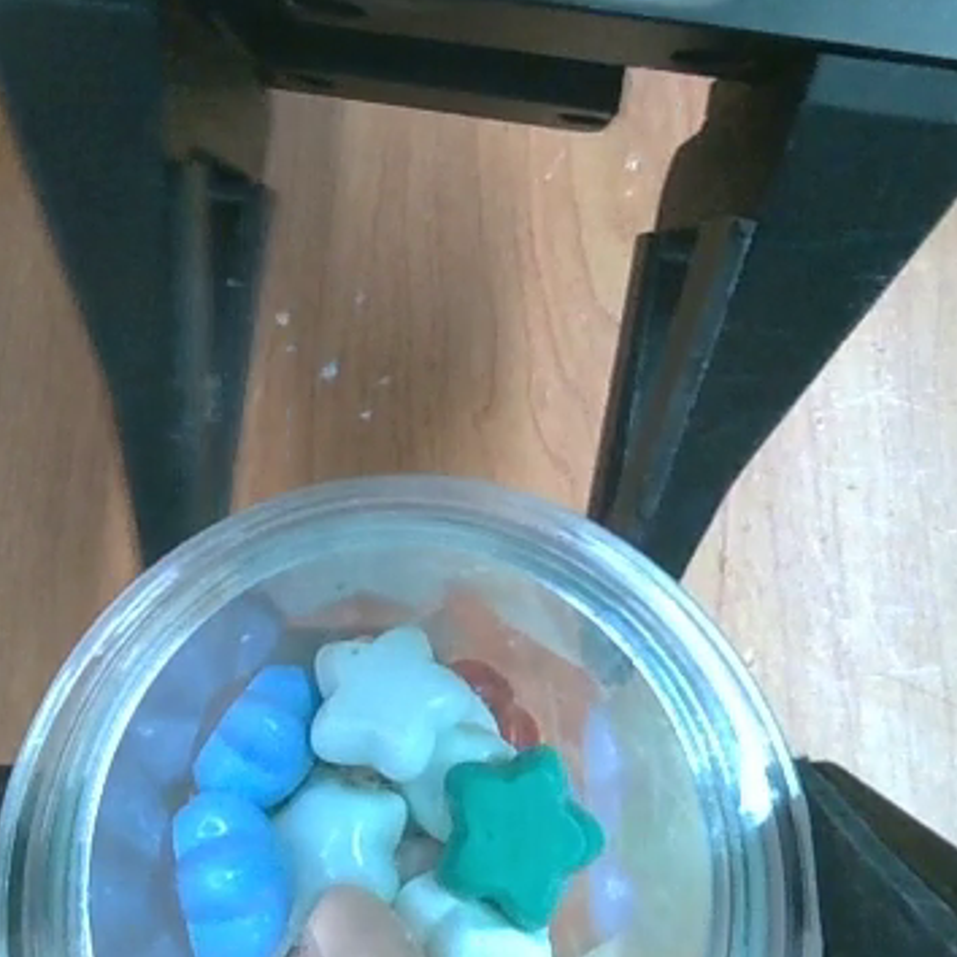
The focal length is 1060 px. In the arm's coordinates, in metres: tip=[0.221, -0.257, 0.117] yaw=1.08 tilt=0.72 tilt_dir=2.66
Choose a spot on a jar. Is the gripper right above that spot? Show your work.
Jar: at (390, 512)
Spot straight below the gripper: (415, 824)
Gap right in the image ≈ -0.002 m
Gap up in the image ≈ 0.029 m
Image right, in the arm's axes = (cos(yaw), sin(yaw)) = (cos(1.08), sin(1.08)) = (0.471, 0.882)
Image up, in the arm's axes = (-sin(yaw), cos(yaw)) = (-0.882, 0.471)
Move = gap right × image right + gap up × image up = -0.002 × (0.471, 0.882) + 0.029 × (-0.882, 0.471) = (-0.027, 0.012) m
Target = tip + move = (0.221, -0.257) + (-0.027, 0.012) = (0.194, -0.245) m
Distance to move = √((-0.027)² + 0.012²) = 0.030 m
Lined up (within 0.02 m)? 0.030 ≥ 0.02, so no
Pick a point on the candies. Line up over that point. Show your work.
Candies: at (517, 839)
Spot straight below the gripper: (415, 824)
Gap right in the image ≈ 0.010 m
Gap up in the image ≈ -0.002 m
Image right, in the arm's axes = (cos(yaw), sin(yaw)) = (cos(1.08), sin(1.08)) = (0.471, 0.882)
Image up, in the arm's axes = (-sin(yaw), cos(yaw)) = (-0.882, 0.471)
Move = gap right × image right + gap up × image up = 0.010 × (0.471, 0.882) + (-0.002) × (-0.882, 0.471) = (0.006, 0.008) m
Target = tip + move = (0.221, -0.257) + (0.006, 0.008) = (0.227, -0.249) m
Distance to move = √(0.006² + 0.008²) = 0.010 m
Lined up before the move (within 0.02 m)? 0.010 < 0.02, so yes
